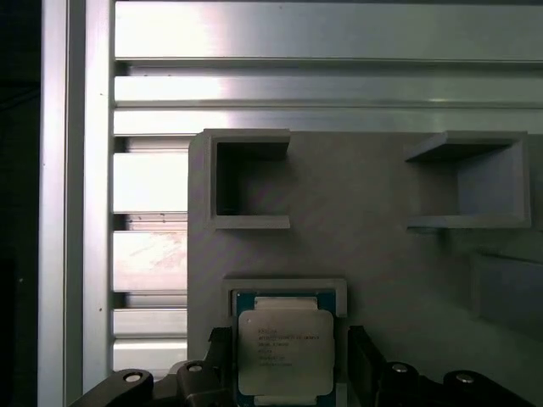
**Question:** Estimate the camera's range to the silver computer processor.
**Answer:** about 148 mm

